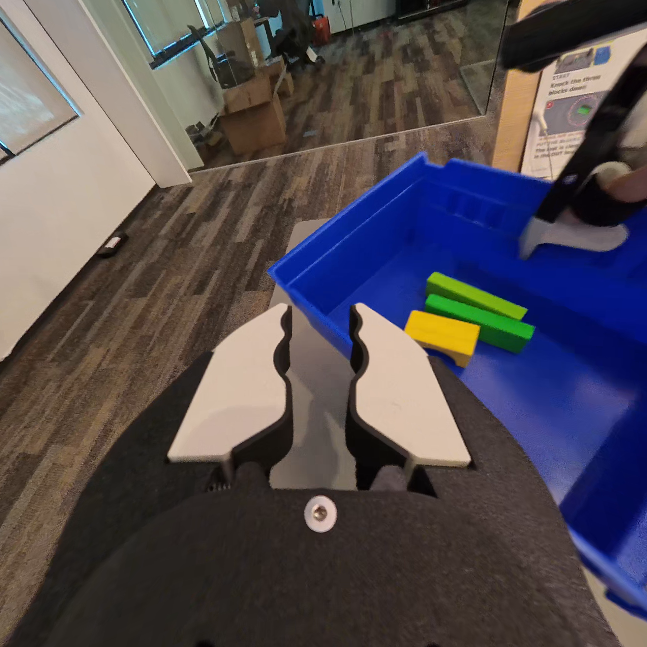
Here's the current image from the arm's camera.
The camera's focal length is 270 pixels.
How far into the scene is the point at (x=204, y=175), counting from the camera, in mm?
Roughly 2903 millimetres.
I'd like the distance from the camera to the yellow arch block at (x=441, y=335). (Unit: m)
Close to 0.244 metres.
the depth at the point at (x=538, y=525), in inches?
Roughly 2.1 inches from the viewpoint.
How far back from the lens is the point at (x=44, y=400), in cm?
The camera is 152.5 centimetres from the point at (x=44, y=400).
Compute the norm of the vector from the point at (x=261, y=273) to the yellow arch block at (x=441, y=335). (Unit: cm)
I'd say 161.2 centimetres.
